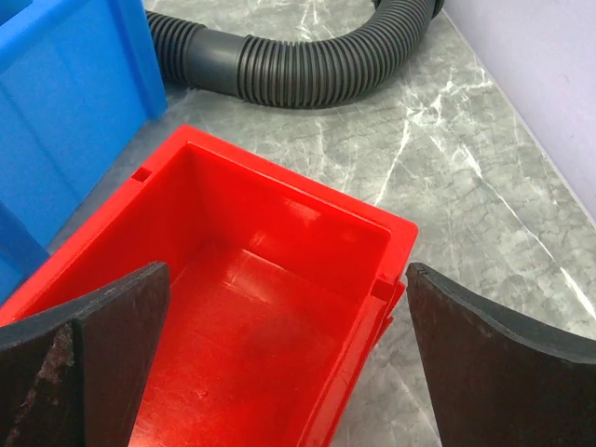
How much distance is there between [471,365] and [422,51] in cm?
33.7

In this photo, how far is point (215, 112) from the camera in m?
0.308

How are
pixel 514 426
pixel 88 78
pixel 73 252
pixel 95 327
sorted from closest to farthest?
1. pixel 514 426
2. pixel 95 327
3. pixel 73 252
4. pixel 88 78

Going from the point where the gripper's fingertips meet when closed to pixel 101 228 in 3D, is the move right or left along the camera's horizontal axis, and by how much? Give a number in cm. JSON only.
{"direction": "left", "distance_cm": 7.3}

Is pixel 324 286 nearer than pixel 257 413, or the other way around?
pixel 257 413

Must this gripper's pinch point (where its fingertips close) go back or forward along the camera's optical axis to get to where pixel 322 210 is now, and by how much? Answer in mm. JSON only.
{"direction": "forward", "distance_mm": 27}

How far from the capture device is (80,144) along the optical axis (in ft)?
0.773

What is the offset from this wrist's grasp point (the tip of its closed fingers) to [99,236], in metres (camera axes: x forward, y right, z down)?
(0.010, -0.074, -0.013)

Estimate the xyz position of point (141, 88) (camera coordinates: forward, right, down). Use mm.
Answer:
(271, -105, -91)

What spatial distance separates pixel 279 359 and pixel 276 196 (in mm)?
86

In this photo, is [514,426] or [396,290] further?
[396,290]

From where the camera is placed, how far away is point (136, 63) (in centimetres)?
25.3

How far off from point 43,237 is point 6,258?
2.6cm

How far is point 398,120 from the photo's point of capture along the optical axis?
313 millimetres

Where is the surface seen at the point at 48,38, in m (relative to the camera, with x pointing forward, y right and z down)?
(0.187, -0.116, -0.086)

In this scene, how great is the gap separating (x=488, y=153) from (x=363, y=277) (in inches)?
6.54

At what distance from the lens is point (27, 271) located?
0.729ft

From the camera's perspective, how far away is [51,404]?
3.16 inches

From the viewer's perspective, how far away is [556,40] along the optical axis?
1.044ft

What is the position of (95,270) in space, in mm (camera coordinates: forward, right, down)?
(164, -82, 19)

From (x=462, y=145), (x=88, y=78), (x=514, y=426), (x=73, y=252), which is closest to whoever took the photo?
(x=514, y=426)

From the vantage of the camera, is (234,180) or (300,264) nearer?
(234,180)

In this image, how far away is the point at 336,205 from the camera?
0.171 metres

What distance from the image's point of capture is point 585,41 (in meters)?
0.292

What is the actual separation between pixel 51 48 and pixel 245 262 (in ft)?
0.472

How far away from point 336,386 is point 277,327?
0.088 meters

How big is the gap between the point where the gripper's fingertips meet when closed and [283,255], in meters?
0.076
